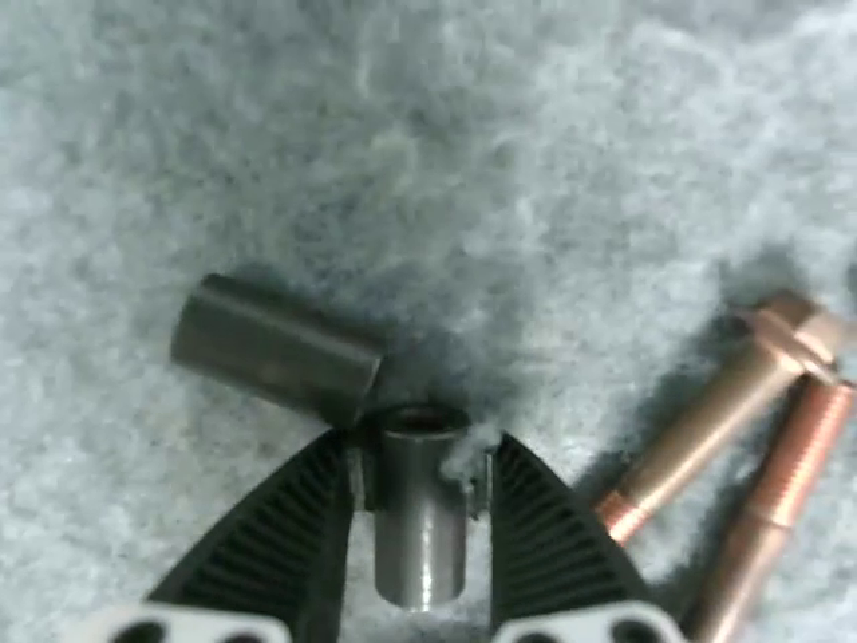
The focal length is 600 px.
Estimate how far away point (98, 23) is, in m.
0.111
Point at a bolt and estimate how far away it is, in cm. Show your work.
Pixel: (798, 338)
Edges: (628, 471), (832, 313)
Apparent span = √((832 − 628)² + (471 − 313)²) = 258 px
Real span ≈ 4.7 cm
Distance from the camera = focal length × real span / apparent span = 600 × 4.7 / 258 = 10.9 cm
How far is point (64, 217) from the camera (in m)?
0.121
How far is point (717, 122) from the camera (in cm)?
10.8
